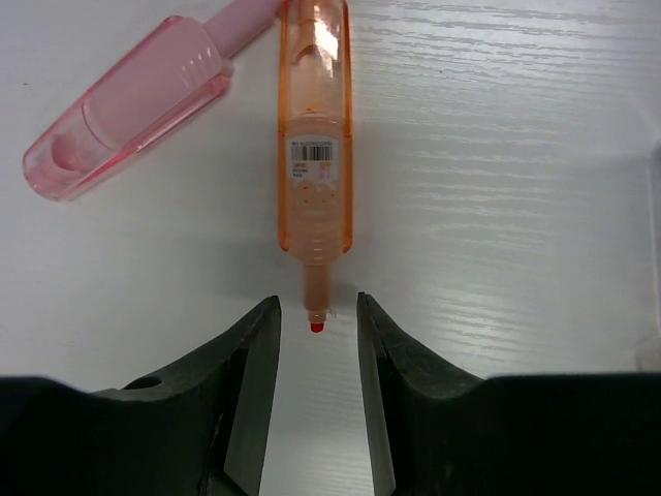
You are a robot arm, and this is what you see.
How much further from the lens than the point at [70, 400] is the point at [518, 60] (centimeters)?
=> ~9.4 cm
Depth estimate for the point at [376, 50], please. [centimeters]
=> ~13.2 cm
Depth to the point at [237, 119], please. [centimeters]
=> ~14.2 cm
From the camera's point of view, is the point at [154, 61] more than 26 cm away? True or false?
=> False
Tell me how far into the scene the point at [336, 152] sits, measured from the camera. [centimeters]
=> ~13.4 cm
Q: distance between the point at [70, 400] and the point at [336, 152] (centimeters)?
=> ~11.1 cm
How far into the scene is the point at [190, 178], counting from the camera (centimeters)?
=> ~14.9 cm
